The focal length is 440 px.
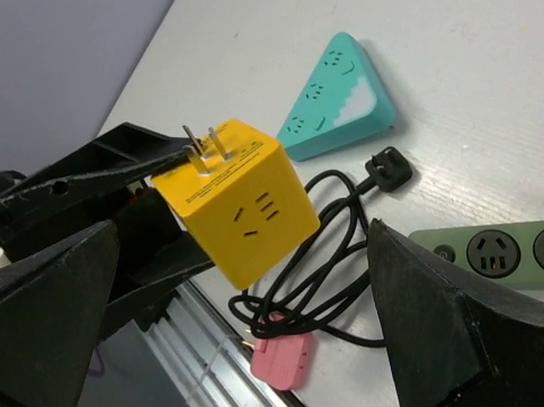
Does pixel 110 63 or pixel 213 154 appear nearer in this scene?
pixel 213 154

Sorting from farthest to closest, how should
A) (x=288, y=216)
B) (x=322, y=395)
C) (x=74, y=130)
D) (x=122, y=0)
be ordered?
(x=74, y=130)
(x=122, y=0)
(x=322, y=395)
(x=288, y=216)

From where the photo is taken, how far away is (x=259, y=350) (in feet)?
1.485

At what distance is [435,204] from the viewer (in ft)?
1.323

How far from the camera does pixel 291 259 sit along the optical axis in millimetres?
464

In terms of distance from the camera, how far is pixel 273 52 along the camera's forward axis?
58.5 centimetres

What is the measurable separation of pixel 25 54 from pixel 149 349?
1.630 feet

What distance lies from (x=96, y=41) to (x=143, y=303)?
0.614 metres

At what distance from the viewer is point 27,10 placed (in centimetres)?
64.7

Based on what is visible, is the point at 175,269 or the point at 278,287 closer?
the point at 175,269

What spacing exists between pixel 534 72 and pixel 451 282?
1.209ft

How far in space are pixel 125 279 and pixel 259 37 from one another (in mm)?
436

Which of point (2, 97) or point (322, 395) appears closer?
point (322, 395)

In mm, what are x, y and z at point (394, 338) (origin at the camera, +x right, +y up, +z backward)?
(33, -36, -121)

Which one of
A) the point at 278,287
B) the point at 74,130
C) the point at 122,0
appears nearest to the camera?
the point at 278,287

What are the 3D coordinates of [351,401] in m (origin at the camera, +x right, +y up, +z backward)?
(0.070, -0.174, -0.399)

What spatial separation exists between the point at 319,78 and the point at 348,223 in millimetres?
162

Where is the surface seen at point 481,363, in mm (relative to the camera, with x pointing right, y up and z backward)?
(34, -26, -74)

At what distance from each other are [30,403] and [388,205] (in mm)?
374

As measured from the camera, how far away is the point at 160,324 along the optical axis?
0.569m

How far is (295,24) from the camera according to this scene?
0.575 metres

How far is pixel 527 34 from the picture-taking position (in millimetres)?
393

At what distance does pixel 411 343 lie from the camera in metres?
0.108
